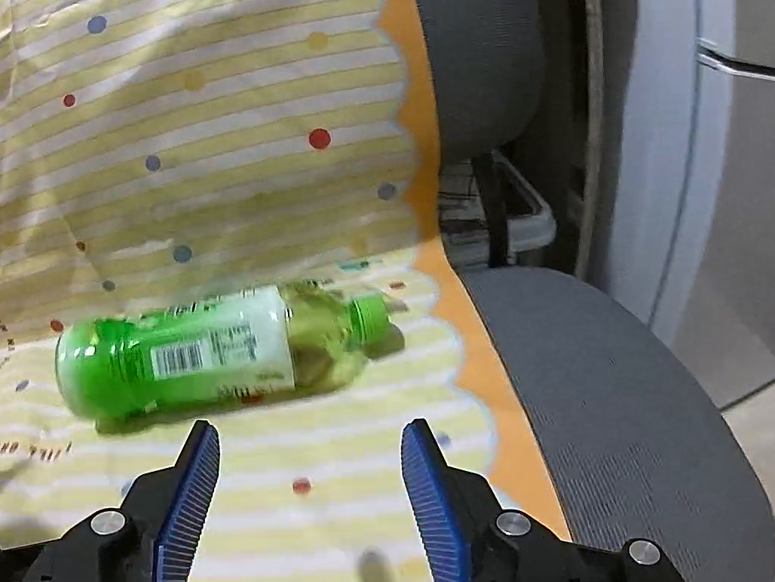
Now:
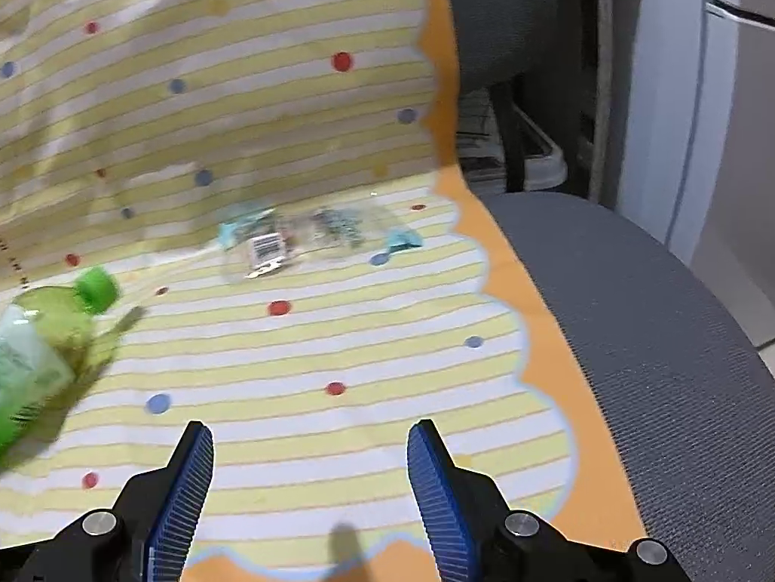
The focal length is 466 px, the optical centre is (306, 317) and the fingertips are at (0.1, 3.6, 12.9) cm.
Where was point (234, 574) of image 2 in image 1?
out of view
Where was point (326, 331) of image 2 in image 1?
[298, 423]
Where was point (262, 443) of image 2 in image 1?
[231, 537]
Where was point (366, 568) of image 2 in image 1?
out of view
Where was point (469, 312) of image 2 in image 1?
[440, 406]
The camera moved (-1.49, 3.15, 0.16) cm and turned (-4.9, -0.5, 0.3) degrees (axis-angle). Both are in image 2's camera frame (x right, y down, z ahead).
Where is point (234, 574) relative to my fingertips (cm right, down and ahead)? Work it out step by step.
Same point in image 1: out of view, so can't triangulate
Estimated depth ≈ 17.7 cm
Right of the camera ≈ -3.1 cm
Down from the camera ≈ 11.0 cm
Offset = (right, down, depth) - fingertips = (-3.1, 11.0, 17.7) - (0.1, 3.6, 12.9) = (-3.2, 7.4, 4.8) cm
Would closing now pinch that exact spot? no
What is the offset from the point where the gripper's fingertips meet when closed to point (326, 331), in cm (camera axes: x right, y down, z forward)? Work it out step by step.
Same point in image 1: (298, 423)
Lens distortion: small
Corrected for the turn = (298, 423) rotated by (4.9, 0.5, -0.3) degrees = (303, 382)
Shift in y = 382 - 331 = 51 px
Pixels from centre = 382 - 317 = 65 px
Depth = (focal length * move down - pixels from centre * move ahead) / shift = (466 * 3.15 - 65 * 0.16) / 51 = (1467.9 - 10.4) / 51 = 1457.5 / 51 = 28.6 cm
Right of the camera = (x - centre x) * depth / focal length = (326 - 306) * 28.6 / 466 = 1.2 cm
Down from the camera = (y - centre y) * depth / focal length = (331 - 317) * 28.6 / 466 = 0.9 cm
Offset = (right, down, depth) - fingertips = (1.2, 0.9, 28.6) - (0.1, 3.6, 12.9) = (1.1, -2.7, 15.7) cm
Would closing now pinch that exact spot? no
